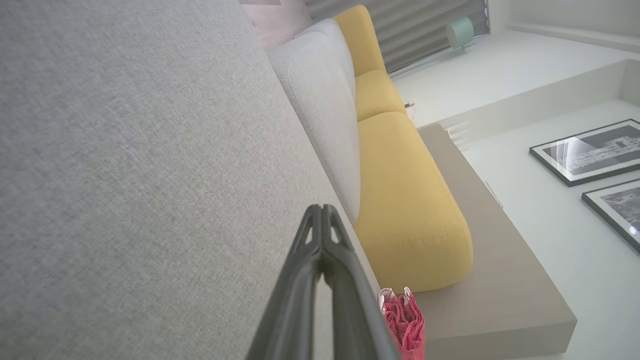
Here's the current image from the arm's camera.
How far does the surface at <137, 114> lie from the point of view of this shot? 149 mm
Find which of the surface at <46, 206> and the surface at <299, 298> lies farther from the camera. the surface at <46, 206>
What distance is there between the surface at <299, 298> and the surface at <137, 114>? 158 mm
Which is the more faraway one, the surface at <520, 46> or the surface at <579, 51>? the surface at <520, 46>
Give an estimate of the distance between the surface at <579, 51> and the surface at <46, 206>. 3023 mm
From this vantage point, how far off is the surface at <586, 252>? 1016 mm
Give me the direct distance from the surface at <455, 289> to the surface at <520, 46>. 2821 mm
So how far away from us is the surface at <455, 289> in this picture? 893 mm
